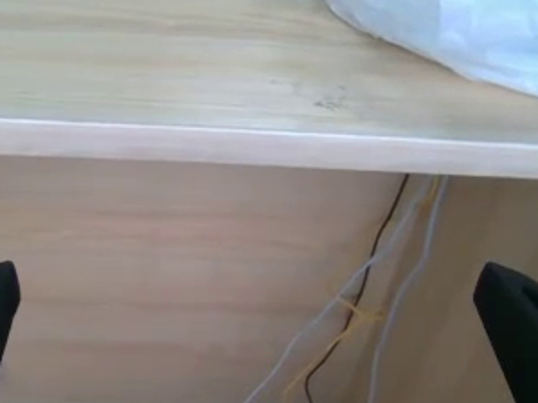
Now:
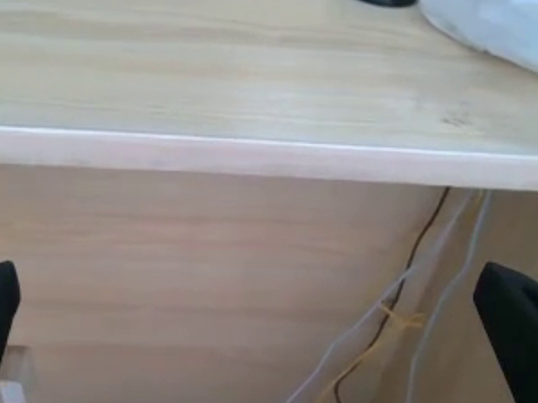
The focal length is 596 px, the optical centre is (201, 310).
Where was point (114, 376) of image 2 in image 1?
[84, 373]
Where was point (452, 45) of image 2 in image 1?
[349, 33]
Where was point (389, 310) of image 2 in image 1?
[352, 305]
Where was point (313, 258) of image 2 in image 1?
[275, 252]
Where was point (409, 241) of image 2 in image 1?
[369, 235]
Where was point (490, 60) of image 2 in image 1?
[384, 46]
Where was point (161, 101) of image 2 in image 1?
[36, 87]
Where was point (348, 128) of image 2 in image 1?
[219, 111]
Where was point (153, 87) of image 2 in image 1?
[33, 73]
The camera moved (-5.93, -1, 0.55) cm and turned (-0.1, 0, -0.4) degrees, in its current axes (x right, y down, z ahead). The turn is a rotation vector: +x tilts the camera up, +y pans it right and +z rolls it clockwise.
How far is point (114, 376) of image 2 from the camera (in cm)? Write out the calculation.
Same point in image 1: (84, 373)
Lens distortion: small
Corrected for the turn = (84, 373) rotated by (0.1, 0, 0.4) degrees = (84, 371)
Parallax in x = 84 - 114 = -30 px
Pixels from centre = 84 - 201 = -117 px
Depth = (focal length · move right - pixels from centre · move ahead) / parallax = (596 · (-5.93) - (-117) · 0.55) / (-30) = (-3534.28 - (-64.35)) / (-30) = -3469.93 / (-30) = 115.7 cm
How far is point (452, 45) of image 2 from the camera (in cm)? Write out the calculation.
Same point in image 1: (349, 33)
Lens distortion: small
Corrected for the turn = (349, 33) rotated by (0.1, 0, 0.4) degrees = (351, 33)
Parallax in x = 351 - 452 = -101 px
Pixels from centre = 351 - 201 = 150 px
Depth = (focal length · move right - pixels from centre · move ahead) / parallax = (596 · (-5.93) - 150 · 0.55) / (-101) = (-3534.28 - 82.5) / (-101) = -3616.78 / (-101) = 35.8 cm
